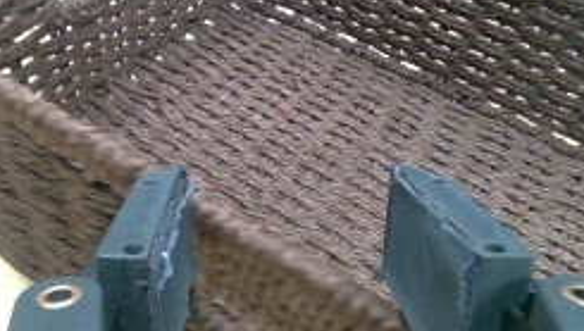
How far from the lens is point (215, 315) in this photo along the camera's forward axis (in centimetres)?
14.9

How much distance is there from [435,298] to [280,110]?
22.1 cm

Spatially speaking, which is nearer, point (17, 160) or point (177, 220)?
point (177, 220)

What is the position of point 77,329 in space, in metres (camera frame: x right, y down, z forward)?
(-0.025, 0.019, 0.058)

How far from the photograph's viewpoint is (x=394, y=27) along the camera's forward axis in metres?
0.34

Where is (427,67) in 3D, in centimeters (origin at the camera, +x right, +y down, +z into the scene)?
(8.3, -6.1, 33.6)

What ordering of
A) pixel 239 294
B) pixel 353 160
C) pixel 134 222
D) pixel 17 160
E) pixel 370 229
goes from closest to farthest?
1. pixel 134 222
2. pixel 239 294
3. pixel 17 160
4. pixel 370 229
5. pixel 353 160

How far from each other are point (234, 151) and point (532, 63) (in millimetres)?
183

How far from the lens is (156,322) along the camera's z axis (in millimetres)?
71

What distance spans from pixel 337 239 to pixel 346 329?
0.519 ft

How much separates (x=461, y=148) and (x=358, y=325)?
0.23 metres

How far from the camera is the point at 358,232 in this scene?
0.818ft

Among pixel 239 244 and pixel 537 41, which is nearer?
pixel 239 244

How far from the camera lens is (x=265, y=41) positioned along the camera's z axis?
34.1 cm

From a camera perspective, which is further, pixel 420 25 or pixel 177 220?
pixel 420 25

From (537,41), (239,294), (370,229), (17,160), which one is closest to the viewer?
(239,294)

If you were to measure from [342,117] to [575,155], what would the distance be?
141 mm

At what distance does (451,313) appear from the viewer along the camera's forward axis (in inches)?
3.04

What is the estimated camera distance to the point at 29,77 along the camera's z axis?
0.25m

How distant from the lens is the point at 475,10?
1.051 ft

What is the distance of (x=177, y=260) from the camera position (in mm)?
84

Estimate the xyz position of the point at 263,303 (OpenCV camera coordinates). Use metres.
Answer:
(-0.006, 0.029, 0.108)

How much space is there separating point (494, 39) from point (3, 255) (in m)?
0.29
